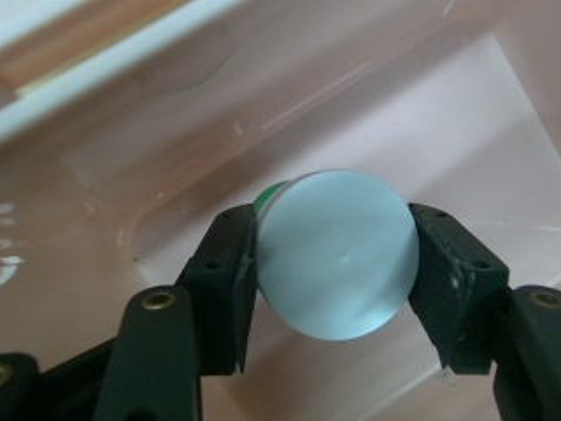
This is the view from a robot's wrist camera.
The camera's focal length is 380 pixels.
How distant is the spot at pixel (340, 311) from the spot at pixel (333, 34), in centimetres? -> about 14.1 centimetres
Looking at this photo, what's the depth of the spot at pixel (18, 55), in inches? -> about 6.6 inches
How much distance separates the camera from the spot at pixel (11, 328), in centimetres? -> about 17.2 centimetres
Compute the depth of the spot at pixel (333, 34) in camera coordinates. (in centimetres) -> about 17.4 centimetres
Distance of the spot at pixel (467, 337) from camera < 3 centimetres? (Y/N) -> N
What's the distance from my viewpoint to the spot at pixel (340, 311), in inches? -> about 3.1 inches
